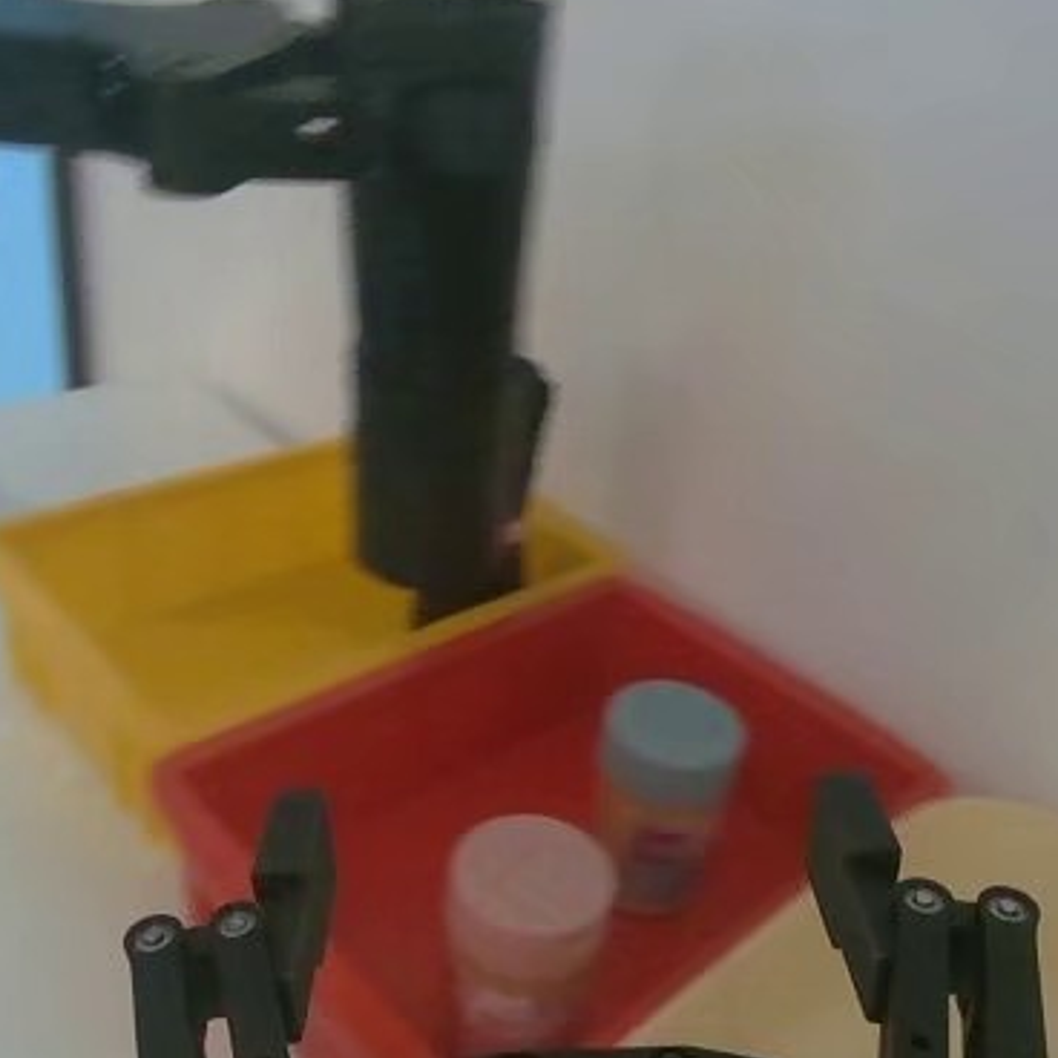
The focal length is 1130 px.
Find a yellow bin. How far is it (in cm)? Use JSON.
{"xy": [185, 605], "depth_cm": 56.4}
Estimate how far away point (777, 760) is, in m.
0.465
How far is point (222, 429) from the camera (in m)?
0.733
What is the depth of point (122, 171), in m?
0.818
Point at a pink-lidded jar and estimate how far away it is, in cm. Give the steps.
Position in the image: (530, 898)
Opposite edges: (447, 934), (605, 934)
Span in the image = 605 - 447 = 158 px
Physical span ≈ 4.7 cm
Depth = focal length · physical span / span in the image = 1130 · 4.7 / 158 = 33.6 cm
